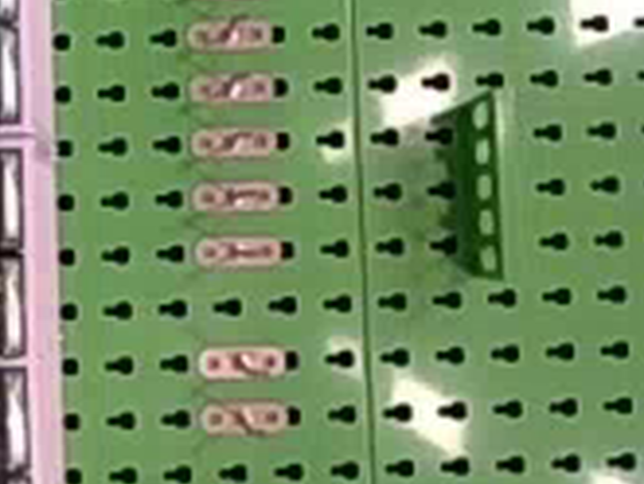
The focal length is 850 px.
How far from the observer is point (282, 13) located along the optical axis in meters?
0.78

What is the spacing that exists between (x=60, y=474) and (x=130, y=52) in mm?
383

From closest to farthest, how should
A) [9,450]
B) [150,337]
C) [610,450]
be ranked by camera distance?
[9,450], [150,337], [610,450]

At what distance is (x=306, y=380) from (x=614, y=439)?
280mm

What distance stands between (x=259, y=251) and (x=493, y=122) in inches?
8.99

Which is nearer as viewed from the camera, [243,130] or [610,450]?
[243,130]

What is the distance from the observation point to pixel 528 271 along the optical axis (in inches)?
32.42

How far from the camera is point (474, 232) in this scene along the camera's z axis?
78.2 cm

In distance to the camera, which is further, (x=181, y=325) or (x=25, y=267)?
(x=181, y=325)

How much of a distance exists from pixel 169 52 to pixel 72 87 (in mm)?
96

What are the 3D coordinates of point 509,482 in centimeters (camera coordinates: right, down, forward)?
(16.0, 21.3, 82.1)

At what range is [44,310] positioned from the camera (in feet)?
2.12

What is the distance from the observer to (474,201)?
78.0cm

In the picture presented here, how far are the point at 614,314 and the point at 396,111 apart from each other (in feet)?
0.88

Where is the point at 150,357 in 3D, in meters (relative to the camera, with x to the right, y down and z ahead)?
(-0.156, 0.105, 0.761)

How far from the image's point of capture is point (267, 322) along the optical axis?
0.78 meters

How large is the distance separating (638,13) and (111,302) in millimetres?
555

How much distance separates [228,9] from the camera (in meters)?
0.77

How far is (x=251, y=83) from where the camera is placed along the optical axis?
0.78 metres

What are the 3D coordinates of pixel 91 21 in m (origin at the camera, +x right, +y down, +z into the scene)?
(-0.212, -0.205, 0.750)

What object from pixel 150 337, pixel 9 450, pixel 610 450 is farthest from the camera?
pixel 610 450

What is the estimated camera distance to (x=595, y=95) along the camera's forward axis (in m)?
0.84
